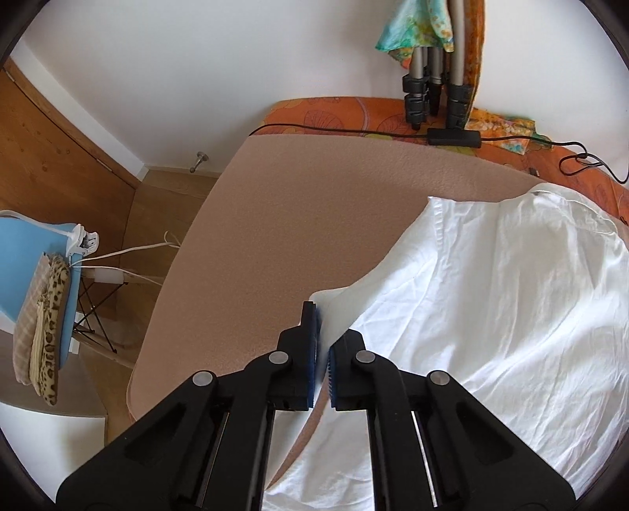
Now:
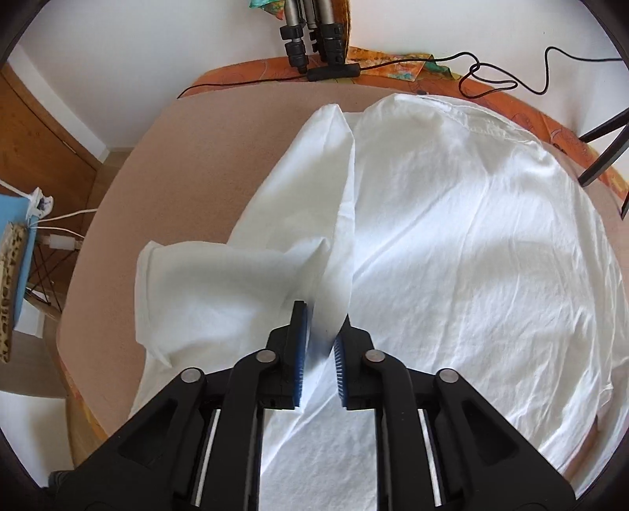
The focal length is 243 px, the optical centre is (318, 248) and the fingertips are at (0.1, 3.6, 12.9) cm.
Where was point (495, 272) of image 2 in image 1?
[580, 357]
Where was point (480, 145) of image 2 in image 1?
[585, 248]
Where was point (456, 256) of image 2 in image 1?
[560, 352]
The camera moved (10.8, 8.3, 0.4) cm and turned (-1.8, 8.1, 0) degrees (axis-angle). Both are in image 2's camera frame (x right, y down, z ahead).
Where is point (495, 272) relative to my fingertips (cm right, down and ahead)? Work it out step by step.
Match in image 1: (580, 357)
Lens distortion: too large to triangulate
Depth: about 13.6 cm
Right of the camera: about 12.4 cm
Down from the camera: about 1.7 cm
Offset = (right, down, depth) - fingertips = (12.4, 1.7, 13.6) - (0.1, 3.6, 12.9) = (12.3, -1.9, 0.7) cm
Would the fingertips close on that exact spot? no
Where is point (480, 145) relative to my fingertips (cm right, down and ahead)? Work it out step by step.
Match in image 1: (585, 248)
Lens distortion: too large to triangulate
Depth: about 15.5 cm
Right of the camera: about 13.5 cm
Down from the camera: about -8.6 cm
Offset = (right, down, depth) - fingertips = (13.5, -8.6, 15.5) - (0.1, 3.6, 12.9) = (13.4, -12.2, 2.6) cm
Would the fingertips close on that exact spot? no
